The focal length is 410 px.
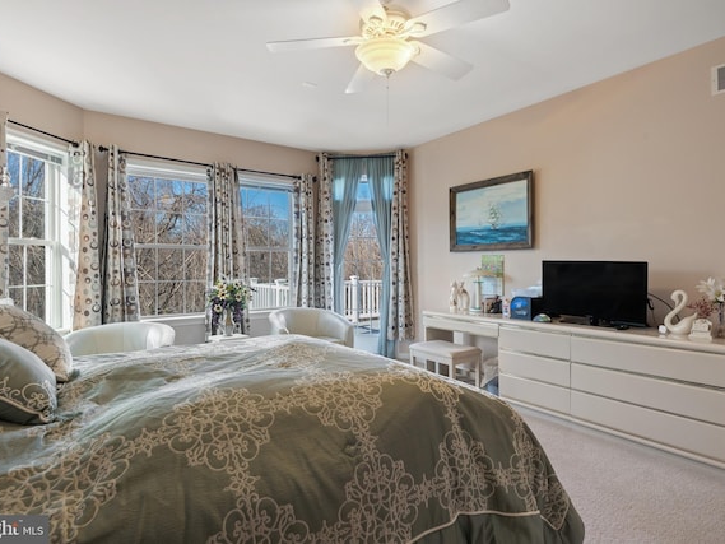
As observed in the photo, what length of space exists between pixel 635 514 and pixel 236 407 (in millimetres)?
2115

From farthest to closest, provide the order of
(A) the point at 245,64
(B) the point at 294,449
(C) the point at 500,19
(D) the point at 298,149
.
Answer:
(D) the point at 298,149 → (A) the point at 245,64 → (C) the point at 500,19 → (B) the point at 294,449

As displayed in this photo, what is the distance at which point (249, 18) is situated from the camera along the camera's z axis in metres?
2.44

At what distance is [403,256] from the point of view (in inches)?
200

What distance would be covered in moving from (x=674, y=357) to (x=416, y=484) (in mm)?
2203

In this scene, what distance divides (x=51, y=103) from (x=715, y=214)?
5.25m

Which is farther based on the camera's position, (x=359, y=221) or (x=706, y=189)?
(x=359, y=221)

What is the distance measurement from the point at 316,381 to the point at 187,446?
47 cm

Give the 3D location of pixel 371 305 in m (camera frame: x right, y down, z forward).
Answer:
(0.14, 0.51, 6.30)

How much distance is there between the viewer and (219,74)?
125 inches

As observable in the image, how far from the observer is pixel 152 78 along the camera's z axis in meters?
3.23

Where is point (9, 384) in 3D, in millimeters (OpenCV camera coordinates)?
(-1033, 329, 1221)

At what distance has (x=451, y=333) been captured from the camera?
182 inches

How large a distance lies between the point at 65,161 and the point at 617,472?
16.4 feet

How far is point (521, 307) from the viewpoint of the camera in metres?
3.59

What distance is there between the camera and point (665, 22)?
2505mm

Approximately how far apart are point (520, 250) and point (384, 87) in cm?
199

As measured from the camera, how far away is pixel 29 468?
0.95 m

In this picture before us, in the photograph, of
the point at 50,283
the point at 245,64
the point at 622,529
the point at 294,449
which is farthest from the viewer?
the point at 50,283

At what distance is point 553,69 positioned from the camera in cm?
309

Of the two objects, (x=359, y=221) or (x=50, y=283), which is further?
(x=359, y=221)

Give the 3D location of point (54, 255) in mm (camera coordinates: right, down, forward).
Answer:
(-2817, -151, 3807)

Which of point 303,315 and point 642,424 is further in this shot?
point 303,315
